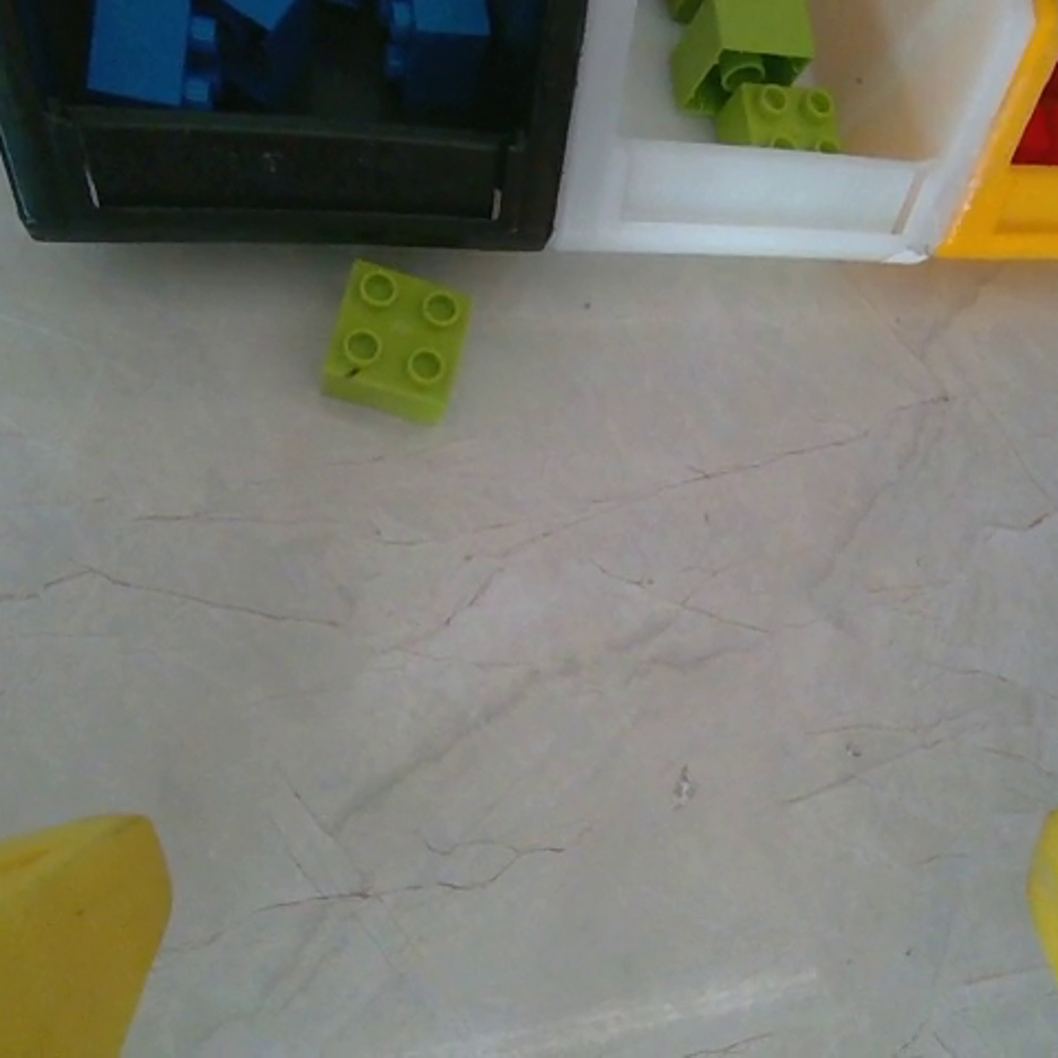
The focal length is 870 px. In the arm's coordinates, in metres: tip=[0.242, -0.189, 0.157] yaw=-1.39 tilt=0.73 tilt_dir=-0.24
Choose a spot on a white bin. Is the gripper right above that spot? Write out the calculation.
White bin: at (918, 71)
Spot straight below the gripper: (406, 770)
Gap right in the image ~ 0.130 m
Gap up in the image ~ 0.195 m
Image right, in the arm's axes = (cos(yaw), sin(yaw)) = (cos(-1.39), sin(-1.39)) = (0.180, -0.984)
Image up, in the arm's axes = (-sin(yaw), cos(yaw)) = (0.984, 0.180)
Move = gap right * image right + gap up * image up = 0.130 * (0.180, -0.984) + 0.195 * (0.984, 0.180) = (0.215, -0.093) m
Target = tip + move = (0.242, -0.189) + (0.215, -0.093) = (0.457, -0.282) m
Distance to move = sqrt(0.215**2 + (-0.093)**2) = 0.234 m
Lined up (within 0.02 m)? 0.234 >= 0.02, so no
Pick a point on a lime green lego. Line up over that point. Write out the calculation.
Lime green lego: at (393, 358)
Spot straight below the gripper: (406, 770)
Gap right in the image ~ -0.010 m
Gap up in the image ~ 0.102 m
Image right, in the arm's axes = (cos(yaw), sin(yaw)) = (cos(-1.39), sin(-1.39)) = (0.180, -0.984)
Image up, in the arm's axes = (-sin(yaw), cos(yaw)) = (0.984, 0.180)
Move = gap right * image right + gap up * image up = -0.010 * (0.180, -0.984) + 0.102 * (0.984, 0.180) = (0.099, 0.028) m
Target = tip + move = (0.242, -0.189) + (0.099, 0.028) = (0.341, -0.161) m
Distance to move = sqrt(0.099**2 + 0.028**2) = 0.103 m
Already lined up (within 0.02 m)? 0.103 >= 0.02, so no
